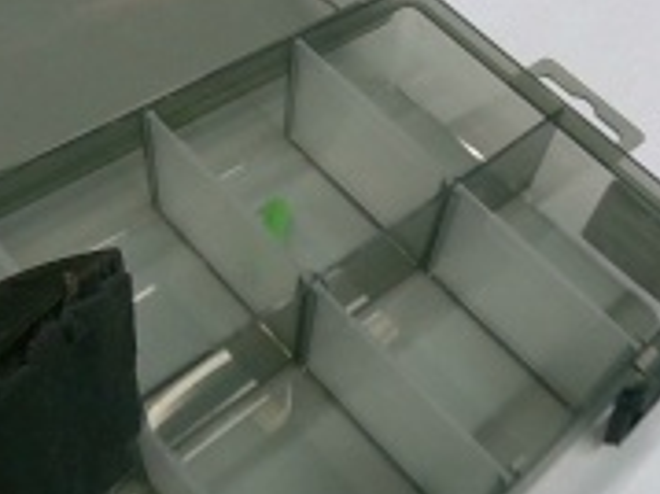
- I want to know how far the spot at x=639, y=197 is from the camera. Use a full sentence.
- Looking through the camera, the spot at x=639, y=197 is about 22.1cm away.
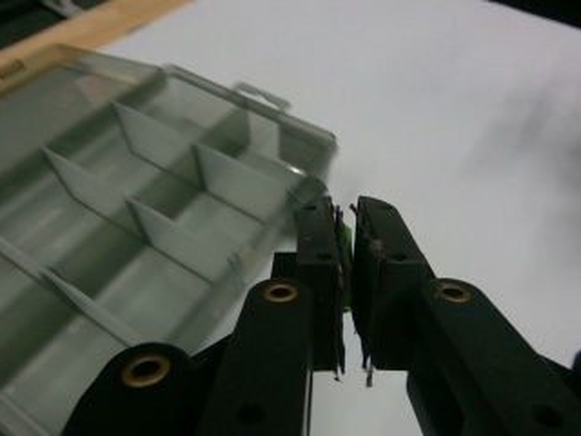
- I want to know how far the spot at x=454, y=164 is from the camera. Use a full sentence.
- Looking through the camera, the spot at x=454, y=164 is about 27.7cm away.
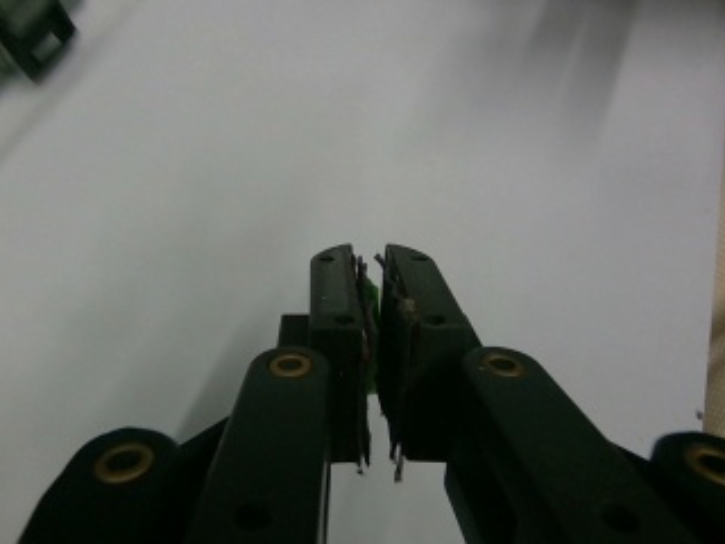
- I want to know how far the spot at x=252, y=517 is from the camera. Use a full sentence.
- Looking through the camera, the spot at x=252, y=517 is about 4.8cm away.
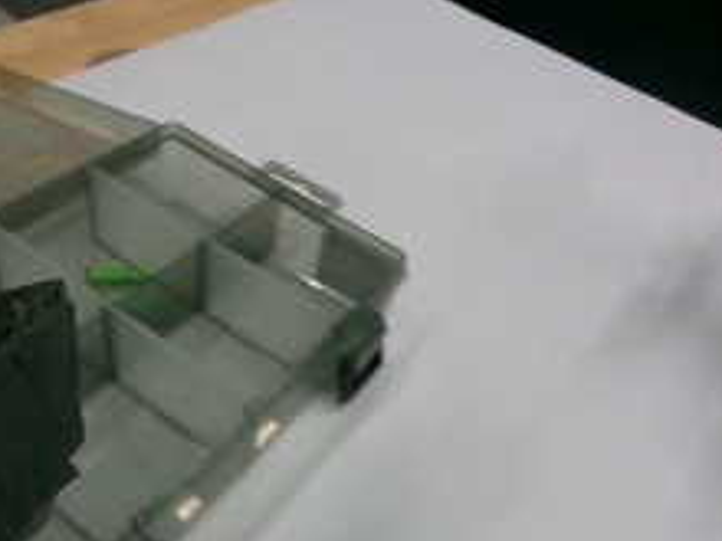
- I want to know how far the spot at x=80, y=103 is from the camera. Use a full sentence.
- Looking through the camera, the spot at x=80, y=103 is about 35.5cm away.
